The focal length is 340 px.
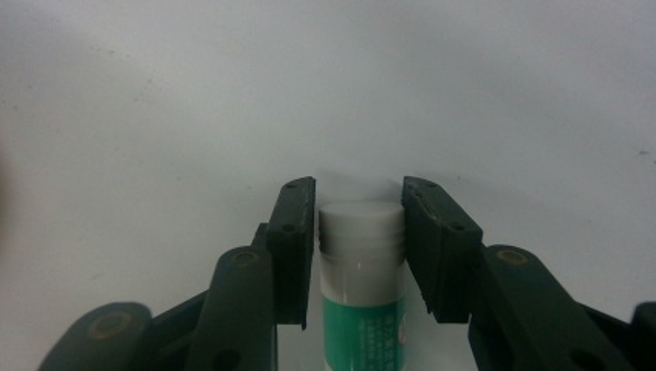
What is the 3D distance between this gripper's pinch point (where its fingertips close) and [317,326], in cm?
4.4

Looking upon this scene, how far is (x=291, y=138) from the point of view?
0.364 ft

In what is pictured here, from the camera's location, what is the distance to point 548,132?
10.6 centimetres

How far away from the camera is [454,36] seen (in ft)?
0.345

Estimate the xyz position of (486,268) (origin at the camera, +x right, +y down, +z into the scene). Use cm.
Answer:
(3.1, 1.6, 6.5)

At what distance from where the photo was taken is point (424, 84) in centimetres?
10.7

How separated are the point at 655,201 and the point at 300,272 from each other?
0.116 metres

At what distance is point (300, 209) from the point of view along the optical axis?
80 mm

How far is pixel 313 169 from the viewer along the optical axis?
4.39 inches

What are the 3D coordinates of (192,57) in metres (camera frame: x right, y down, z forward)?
(-0.044, -0.042, 0.110)

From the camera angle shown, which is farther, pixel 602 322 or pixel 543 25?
pixel 543 25

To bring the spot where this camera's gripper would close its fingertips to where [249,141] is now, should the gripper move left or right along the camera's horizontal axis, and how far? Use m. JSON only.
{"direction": "left", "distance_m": 0.035}

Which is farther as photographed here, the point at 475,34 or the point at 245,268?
the point at 475,34

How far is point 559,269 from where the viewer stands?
0.110 meters

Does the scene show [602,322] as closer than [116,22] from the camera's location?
Yes

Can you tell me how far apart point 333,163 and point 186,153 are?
5.0 cm

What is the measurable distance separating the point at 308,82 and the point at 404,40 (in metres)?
0.033

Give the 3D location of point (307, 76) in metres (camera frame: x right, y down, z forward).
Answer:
(-0.007, -0.035, 0.109)

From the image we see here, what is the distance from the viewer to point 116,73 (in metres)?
0.112

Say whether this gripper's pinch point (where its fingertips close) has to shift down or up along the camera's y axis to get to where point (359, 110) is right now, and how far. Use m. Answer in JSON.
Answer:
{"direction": "up", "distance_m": 0.031}

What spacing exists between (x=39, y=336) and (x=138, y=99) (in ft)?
0.310

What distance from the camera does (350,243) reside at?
81 mm

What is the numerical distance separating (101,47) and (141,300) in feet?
0.289

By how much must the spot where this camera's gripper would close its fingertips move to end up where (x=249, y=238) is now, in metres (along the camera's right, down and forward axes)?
(-0.035, 0.012, 0.002)
